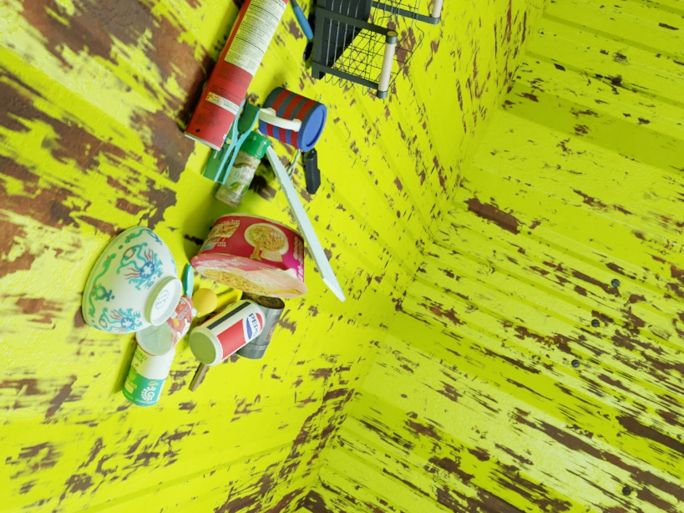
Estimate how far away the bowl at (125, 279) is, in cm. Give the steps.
Edge pixels: (134, 226), (134, 332)
Physical size across the view: about 13.3 cm
Size in the image = 332 - 226 = 106 px
Focal length: about 770 px
Depth = focal length * physical size / size in the image = 770 * 13.3 / 106 = 96.6 cm
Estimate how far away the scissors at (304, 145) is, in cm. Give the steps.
Edge pixels: (317, 101), (308, 193)
Physical size across the view: about 15.8 cm
Size in the image = sqrt((317 - 308)^2 + (193 - 101)^2) = 92 px
Depth = focal length * physical size / size in the image = 770 * 15.8 / 92 = 132.2 cm
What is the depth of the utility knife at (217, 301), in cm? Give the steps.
Edge pixels: (195, 315), (242, 291)
Physical size across the view: about 8.7 cm
Size in the image = sqrt((242 - 195)^2 + (315 - 291)^2) = 53 px
Depth = focal length * physical size / size in the image = 770 * 8.7 / 53 = 126.4 cm
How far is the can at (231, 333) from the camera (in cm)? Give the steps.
Edge pixels: (193, 354), (261, 310)
Physical size across the view: about 13.6 cm
Size in the image = sqrt((261 - 193)^2 + (354 - 310)^2) = 81 px
Depth = focal length * physical size / size in the image = 770 * 13.6 / 81 = 129.3 cm
